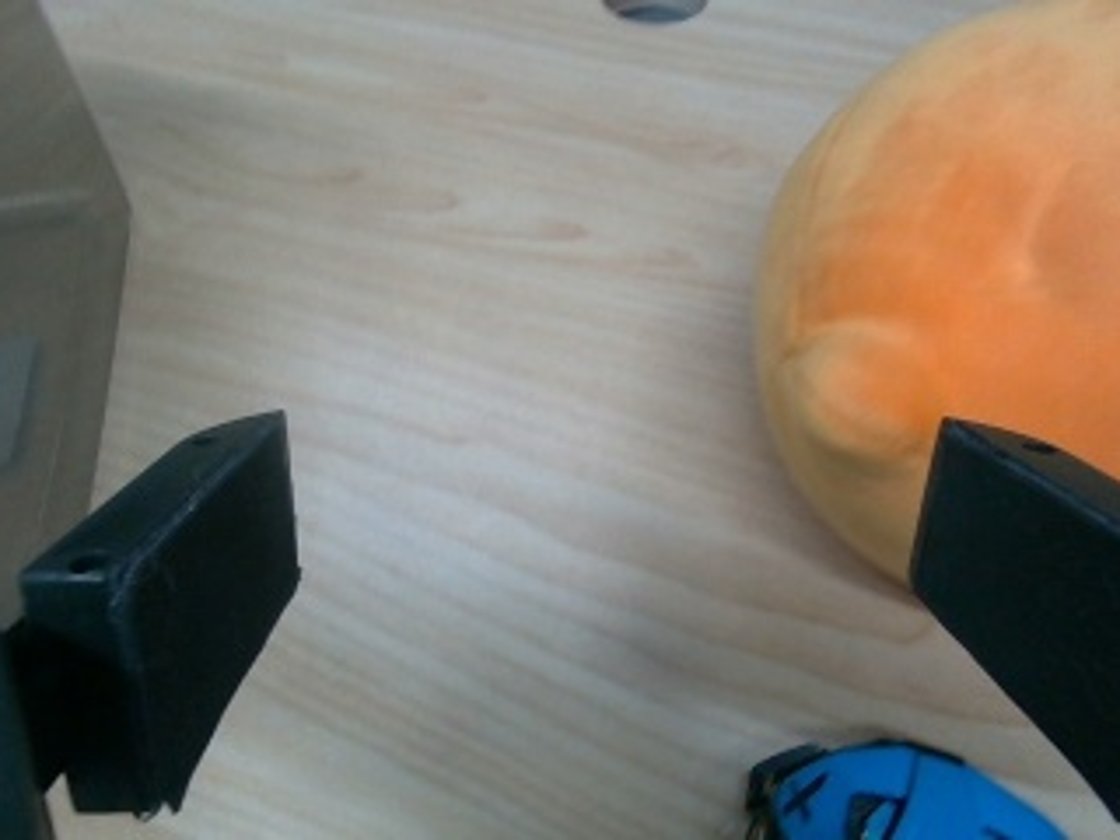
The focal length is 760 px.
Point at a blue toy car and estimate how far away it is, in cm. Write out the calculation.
Location: (887, 789)
Edges: (750, 791), (1006, 791)
Span in the image = 1006 - 750 = 256 px
Real span ~ 4.9 cm
Distance = focal length * real span / span in the image = 760 * 4.9 / 256 = 14.5 cm
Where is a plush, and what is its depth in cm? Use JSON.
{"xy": [1016, 264], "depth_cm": 12.9}
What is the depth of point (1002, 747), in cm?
16.9
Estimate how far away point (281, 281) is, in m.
0.260
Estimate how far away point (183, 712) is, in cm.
6.6
